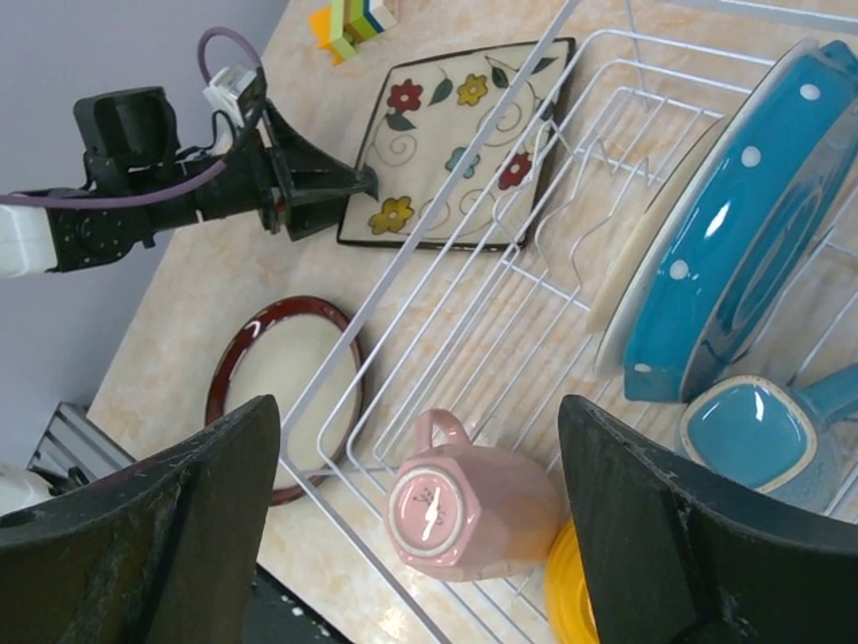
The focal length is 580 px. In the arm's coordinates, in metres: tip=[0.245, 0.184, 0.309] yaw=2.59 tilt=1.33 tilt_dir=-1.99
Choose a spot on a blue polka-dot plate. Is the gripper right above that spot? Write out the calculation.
Blue polka-dot plate: pixel (752, 207)
Spot straight below the gripper: (641, 516)
Error right in the image ≈ 0.092 m
Error up in the image ≈ 0.089 m
Image right, in the arm's axes = (cos(yaw), sin(yaw)) = (cos(2.59), sin(2.59)) = (-0.852, 0.524)
Image up, in the arm's axes = (-sin(yaw), cos(yaw)) = (-0.524, -0.852)
Move = error right × image right + error up × image up = 0.092 × (-0.852, 0.524) + 0.089 × (-0.524, -0.852) = (-0.125, -0.028) m
New position = tip + move = (0.245, 0.184) + (-0.125, -0.028) = (0.120, 0.156) m
Distance to move = √((-0.125)² + (-0.028)²) = 0.128 m
Lined up (within 0.02 m)? 0.128 ≥ 0.02, so no
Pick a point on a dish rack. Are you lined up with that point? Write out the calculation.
Dish rack: pixel (471, 315)
Spot straight below the gripper: (641, 516)
Error right in the image ≈ -0.118 m
Error up in the image ≈ 0.172 m
Image right, in the arm's axes = (cos(yaw), sin(yaw)) = (cos(2.59), sin(2.59)) = (-0.852, 0.524)
Image up, in the arm's axes = (-sin(yaw), cos(yaw)) = (-0.524, -0.852)
Move = error right × image right + error up × image up = -0.118 × (-0.852, 0.524) + 0.172 × (-0.524, -0.852) = (0.010, -0.208) m
New position = tip + move = (0.245, 0.184) + (0.010, -0.208) = (0.255, -0.024) m
Distance to move = √(0.010² + (-0.208)²) = 0.208 m
Lined up (within 0.02 m)? 0.208 ≥ 0.02, so no
